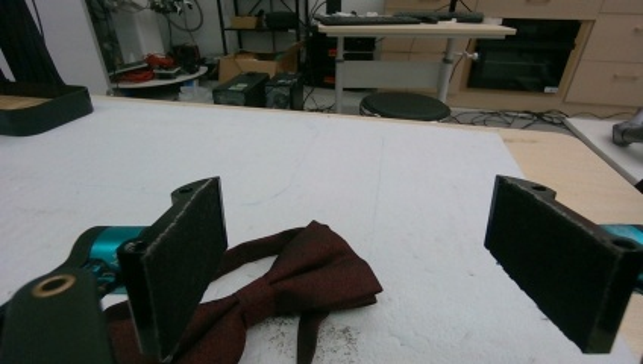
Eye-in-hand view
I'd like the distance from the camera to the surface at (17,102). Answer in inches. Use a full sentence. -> The estimated depth of the surface at (17,102) from the camera is 17.2in.
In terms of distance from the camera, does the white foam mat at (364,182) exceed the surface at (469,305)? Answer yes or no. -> yes
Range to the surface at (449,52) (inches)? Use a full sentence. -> Relative to the camera, the surface at (449,52) sits at a depth of 68.8in.
